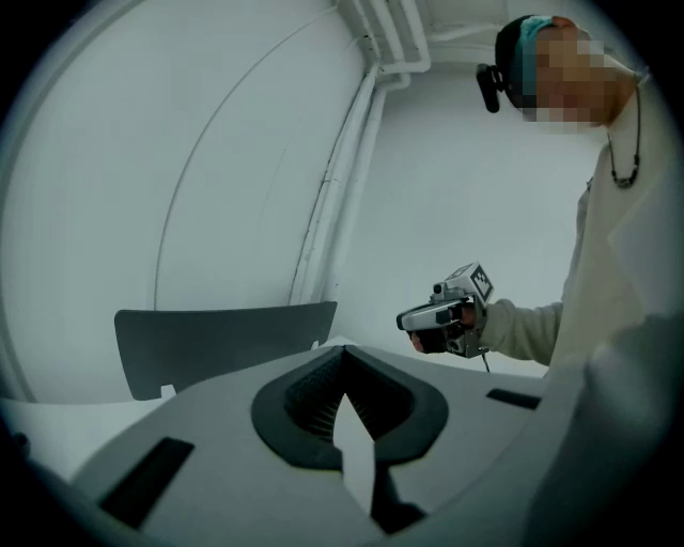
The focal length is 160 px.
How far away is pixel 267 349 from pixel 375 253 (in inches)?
31.28

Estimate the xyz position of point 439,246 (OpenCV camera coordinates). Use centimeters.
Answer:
(58.1, -14.5, 87.8)

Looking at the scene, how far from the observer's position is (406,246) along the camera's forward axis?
949 millimetres

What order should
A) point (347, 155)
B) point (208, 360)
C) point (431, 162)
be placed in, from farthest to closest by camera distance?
point (431, 162), point (347, 155), point (208, 360)

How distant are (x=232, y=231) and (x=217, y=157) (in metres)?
0.227

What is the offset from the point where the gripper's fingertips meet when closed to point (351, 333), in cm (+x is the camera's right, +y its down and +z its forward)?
(4.6, 36.1, 89.9)

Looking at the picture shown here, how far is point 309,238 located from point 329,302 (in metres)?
0.335

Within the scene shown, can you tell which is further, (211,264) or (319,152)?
(319,152)

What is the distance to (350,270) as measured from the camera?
1058 mm

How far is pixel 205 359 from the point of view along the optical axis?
318 mm

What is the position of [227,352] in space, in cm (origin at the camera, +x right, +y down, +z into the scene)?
(-33.0, 23.4, 37.4)

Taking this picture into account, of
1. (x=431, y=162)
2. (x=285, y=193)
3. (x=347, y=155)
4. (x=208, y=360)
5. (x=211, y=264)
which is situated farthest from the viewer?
(x=431, y=162)

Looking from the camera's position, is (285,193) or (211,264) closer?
(211,264)

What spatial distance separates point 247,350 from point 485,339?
24.22 inches

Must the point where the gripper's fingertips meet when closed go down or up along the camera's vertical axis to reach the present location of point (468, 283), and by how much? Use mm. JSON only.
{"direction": "up", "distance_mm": 31}

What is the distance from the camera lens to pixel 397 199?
39.27 inches

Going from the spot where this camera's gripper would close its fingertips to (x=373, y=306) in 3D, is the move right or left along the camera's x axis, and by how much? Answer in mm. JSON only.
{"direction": "right", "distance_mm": 183}

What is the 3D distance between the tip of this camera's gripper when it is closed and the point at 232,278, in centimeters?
52.7

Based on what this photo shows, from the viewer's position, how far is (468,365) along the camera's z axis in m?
0.736

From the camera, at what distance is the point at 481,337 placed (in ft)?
0.743

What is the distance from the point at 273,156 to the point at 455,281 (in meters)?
0.672

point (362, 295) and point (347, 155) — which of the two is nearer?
point (347, 155)

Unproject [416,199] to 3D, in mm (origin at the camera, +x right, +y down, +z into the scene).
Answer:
(479, -466, 952)

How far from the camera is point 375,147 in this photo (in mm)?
1094

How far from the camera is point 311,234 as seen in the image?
2.464 ft

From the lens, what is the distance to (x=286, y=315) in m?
0.564

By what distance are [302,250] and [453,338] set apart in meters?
0.676
